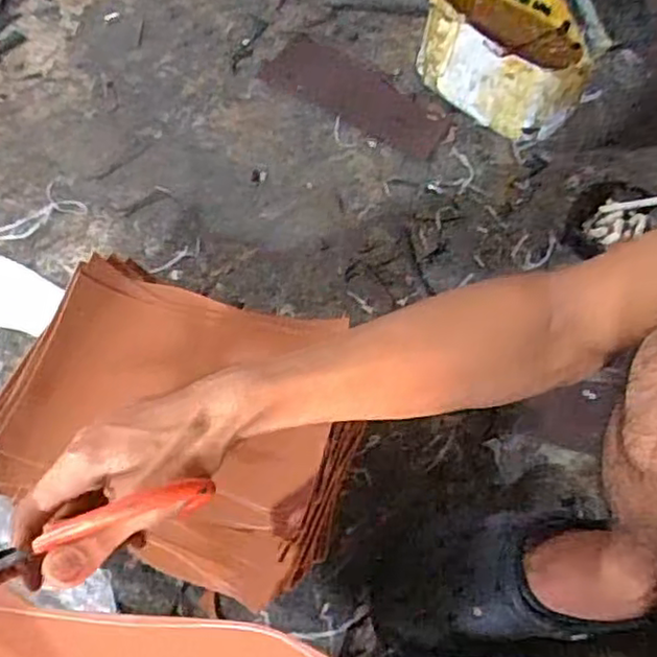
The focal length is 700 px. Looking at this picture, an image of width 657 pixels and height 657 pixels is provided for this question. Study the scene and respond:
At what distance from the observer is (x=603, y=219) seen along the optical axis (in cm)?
79.8

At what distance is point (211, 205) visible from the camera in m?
0.81

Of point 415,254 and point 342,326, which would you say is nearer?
point 342,326

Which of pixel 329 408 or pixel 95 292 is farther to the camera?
pixel 95 292

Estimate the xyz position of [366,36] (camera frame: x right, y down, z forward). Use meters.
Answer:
(0.049, -0.389, 0.937)

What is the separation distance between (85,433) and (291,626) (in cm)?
30.9

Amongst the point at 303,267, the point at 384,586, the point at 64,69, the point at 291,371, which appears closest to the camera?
the point at 291,371

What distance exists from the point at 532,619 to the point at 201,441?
0.35 meters

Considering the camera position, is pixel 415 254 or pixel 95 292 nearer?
pixel 95 292

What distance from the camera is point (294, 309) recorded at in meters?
0.76

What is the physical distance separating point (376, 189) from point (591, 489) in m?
0.39

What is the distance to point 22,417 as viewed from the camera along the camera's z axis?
21.24 inches

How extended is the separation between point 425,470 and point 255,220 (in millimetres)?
336

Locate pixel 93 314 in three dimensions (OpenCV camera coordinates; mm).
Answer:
(-202, -12, 587)

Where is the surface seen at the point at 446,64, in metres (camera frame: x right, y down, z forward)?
(0.136, -0.309, 0.832)

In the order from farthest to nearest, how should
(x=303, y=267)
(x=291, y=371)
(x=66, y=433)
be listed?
(x=303, y=267) → (x=66, y=433) → (x=291, y=371)

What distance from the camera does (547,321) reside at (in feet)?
1.41

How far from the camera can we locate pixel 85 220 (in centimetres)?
79.1

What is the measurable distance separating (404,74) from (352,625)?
0.65 m

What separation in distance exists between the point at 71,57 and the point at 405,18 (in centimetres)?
44.9

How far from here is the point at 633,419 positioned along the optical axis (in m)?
0.28

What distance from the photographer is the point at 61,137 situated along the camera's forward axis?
2.772 ft

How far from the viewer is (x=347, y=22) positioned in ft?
3.10
